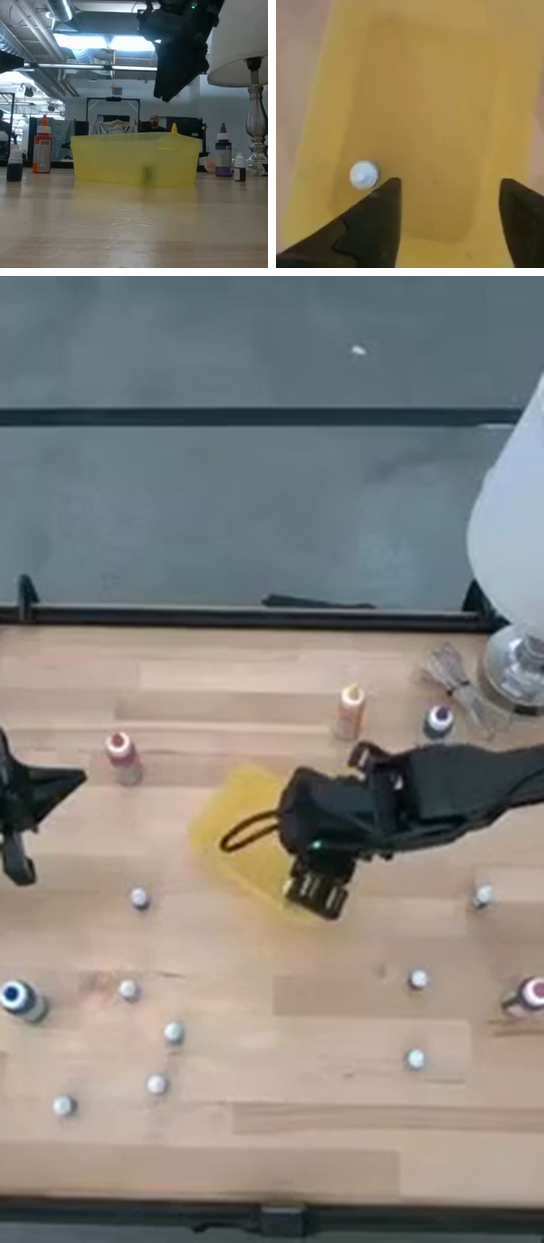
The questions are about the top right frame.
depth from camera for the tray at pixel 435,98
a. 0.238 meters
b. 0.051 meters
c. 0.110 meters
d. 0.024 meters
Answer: a. 0.238 meters
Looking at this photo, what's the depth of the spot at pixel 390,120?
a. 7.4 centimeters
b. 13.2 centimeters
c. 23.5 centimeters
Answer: c. 23.5 centimeters
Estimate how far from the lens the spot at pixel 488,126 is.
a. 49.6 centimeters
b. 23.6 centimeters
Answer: b. 23.6 centimeters
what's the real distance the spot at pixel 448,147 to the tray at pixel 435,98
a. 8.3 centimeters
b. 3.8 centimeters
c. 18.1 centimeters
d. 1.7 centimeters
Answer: b. 3.8 centimeters
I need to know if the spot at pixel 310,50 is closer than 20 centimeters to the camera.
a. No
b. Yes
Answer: a. No
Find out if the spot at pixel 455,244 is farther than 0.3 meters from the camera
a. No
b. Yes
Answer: a. No
